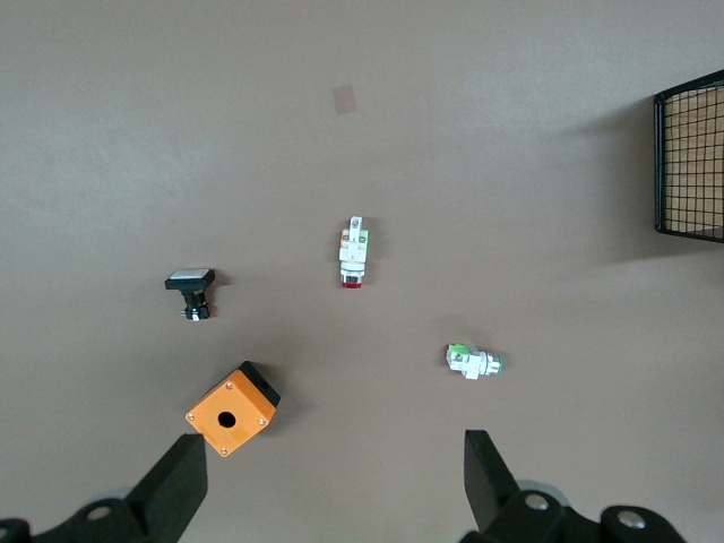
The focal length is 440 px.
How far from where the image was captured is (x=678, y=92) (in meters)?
0.453

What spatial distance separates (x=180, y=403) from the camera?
0.587 meters

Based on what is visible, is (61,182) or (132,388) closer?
(61,182)

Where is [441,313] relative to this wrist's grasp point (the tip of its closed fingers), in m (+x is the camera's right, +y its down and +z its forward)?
(0.105, -0.016, 0.379)

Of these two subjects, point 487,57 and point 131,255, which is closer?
point 487,57

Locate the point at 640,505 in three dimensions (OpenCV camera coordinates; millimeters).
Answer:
(370, 308, 584)

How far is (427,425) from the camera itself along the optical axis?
1.889 feet

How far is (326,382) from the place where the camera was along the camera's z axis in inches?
22.47

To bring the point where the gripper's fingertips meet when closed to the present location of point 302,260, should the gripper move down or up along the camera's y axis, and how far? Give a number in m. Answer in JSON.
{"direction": "up", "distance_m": 0.081}

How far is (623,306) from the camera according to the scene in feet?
1.738

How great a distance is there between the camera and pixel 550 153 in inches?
19.59

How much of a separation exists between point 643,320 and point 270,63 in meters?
0.536

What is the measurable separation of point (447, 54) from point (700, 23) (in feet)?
0.875

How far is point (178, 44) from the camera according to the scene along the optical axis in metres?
0.493

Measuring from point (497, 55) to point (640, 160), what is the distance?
202 millimetres

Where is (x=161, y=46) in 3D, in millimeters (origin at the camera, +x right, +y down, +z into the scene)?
(-233, -261, 495)

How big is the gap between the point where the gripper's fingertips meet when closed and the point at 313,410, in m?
0.435

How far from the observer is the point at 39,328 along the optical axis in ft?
1.881

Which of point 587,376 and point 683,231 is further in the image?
point 587,376

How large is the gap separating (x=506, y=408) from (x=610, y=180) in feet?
1.003

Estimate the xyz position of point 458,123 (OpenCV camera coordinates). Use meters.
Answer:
(0.106, -0.173, 0.496)

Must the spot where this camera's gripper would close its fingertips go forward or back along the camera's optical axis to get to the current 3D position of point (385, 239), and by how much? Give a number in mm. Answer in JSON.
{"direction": "forward", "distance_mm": 364}

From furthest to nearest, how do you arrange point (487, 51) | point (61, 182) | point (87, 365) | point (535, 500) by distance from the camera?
1. point (87, 365)
2. point (61, 182)
3. point (487, 51)
4. point (535, 500)

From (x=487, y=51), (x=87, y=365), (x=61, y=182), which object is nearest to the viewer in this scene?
(x=487, y=51)

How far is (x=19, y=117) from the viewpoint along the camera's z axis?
1.699 feet

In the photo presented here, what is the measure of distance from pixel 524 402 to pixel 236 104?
50.8cm

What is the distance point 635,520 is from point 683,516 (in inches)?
26.36
